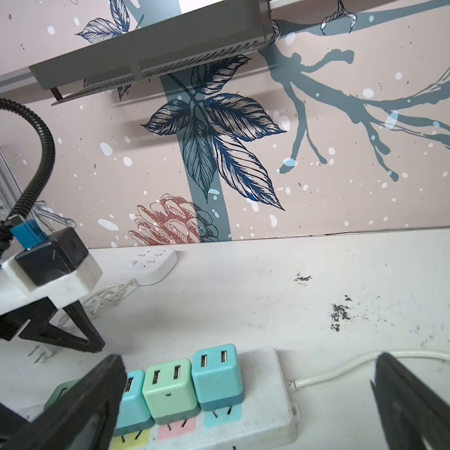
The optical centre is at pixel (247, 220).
State the position of the teal plug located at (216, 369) relative to the fingertips of the gripper as x, y, z values in cm, with the camera axes being x right, y down, z forward.
(-2.7, 6.8, 12.1)
